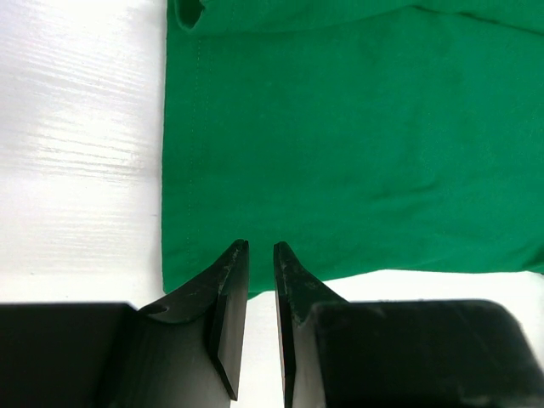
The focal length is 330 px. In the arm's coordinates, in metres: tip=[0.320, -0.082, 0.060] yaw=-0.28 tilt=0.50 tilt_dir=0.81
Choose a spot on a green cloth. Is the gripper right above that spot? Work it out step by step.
Green cloth: pixel (365, 133)
Where the gripper would land: (244, 203)
Gap right in the image ≈ 0.070 m
Gap up in the image ≈ 0.036 m
Image right, in the arm's axes = (cos(yaw), sin(yaw)) = (cos(-0.28), sin(-0.28)) = (0.961, -0.276)
Image up, in the arm's axes = (-sin(yaw), cos(yaw)) = (0.276, 0.961)
Move = gap right × image right + gap up × image up = 0.070 × (0.961, -0.276) + 0.036 × (0.276, 0.961) = (0.077, 0.015) m
Target = tip + move = (0.320, -0.082) + (0.077, 0.015) = (0.397, -0.067) m
Length of the move = √(0.077² + 0.015²) = 0.078 m
Lined up (within 0.02 m)? 0.078 ≥ 0.02, so no
